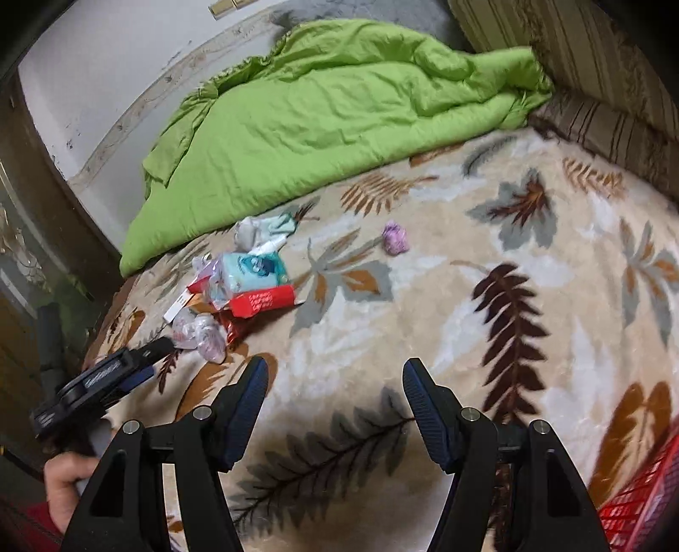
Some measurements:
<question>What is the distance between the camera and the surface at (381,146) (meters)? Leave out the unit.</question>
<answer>0.426</answer>
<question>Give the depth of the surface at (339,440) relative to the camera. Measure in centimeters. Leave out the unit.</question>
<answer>15.8</answer>
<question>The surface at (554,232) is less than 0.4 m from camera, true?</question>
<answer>yes</answer>
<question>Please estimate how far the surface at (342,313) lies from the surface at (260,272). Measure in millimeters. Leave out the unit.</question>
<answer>106</answer>
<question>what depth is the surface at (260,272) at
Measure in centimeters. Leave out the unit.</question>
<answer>28.0</answer>
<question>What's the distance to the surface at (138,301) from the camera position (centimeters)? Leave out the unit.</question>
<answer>48.4</answer>
